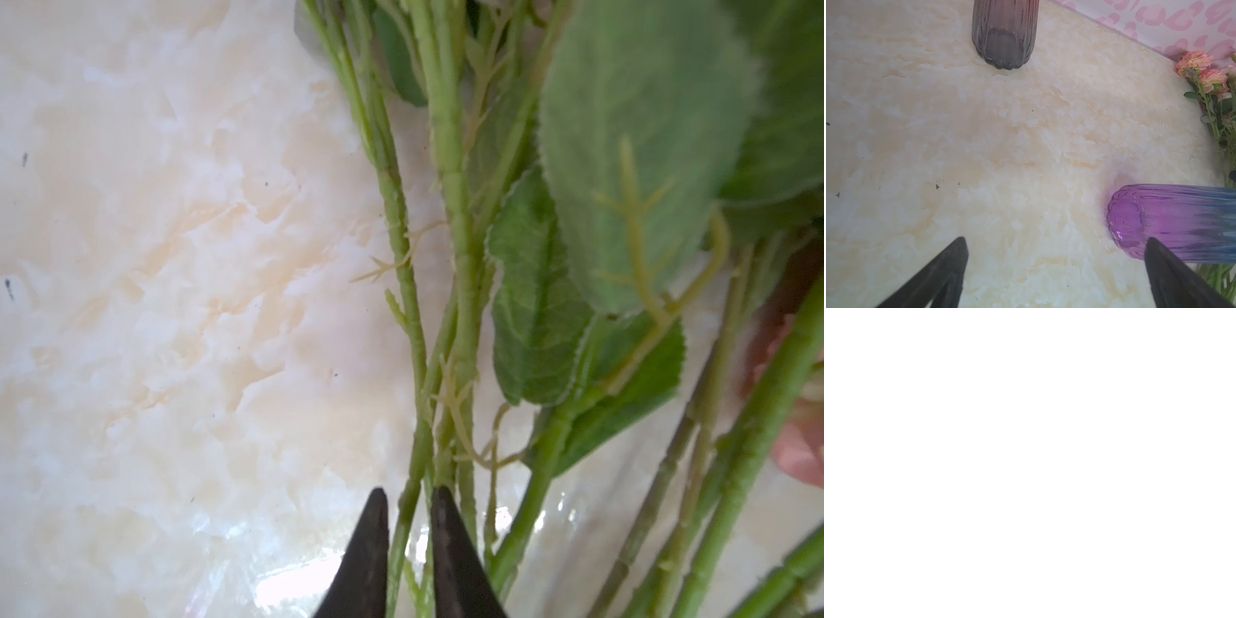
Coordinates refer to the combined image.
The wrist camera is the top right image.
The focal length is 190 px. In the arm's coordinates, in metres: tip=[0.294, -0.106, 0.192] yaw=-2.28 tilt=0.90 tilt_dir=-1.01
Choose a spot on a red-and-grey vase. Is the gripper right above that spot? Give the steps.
Red-and-grey vase: pixel (1004, 28)
Where the gripper would land: (1004, 233)
Gap right in the picture ≈ -0.034 m
Gap up in the picture ≈ 0.256 m
Picture right, in the arm's axes = (cos(yaw), sin(yaw)) = (cos(-2.28), sin(-2.28)) = (-0.651, -0.759)
Picture up, in the arm's axes = (-sin(yaw), cos(yaw)) = (0.759, -0.651)
Move = gap right * picture right + gap up * picture up = -0.034 * (-0.651, -0.759) + 0.256 * (0.759, -0.651) = (0.216, -0.141) m
New position = tip + move = (0.294, -0.106) + (0.216, -0.141) = (0.510, -0.247) m
Length of the move = sqrt(0.216^2 + (-0.141)^2) = 0.258 m
Lined up (within 0.02 m)? 0.258 >= 0.02, so no
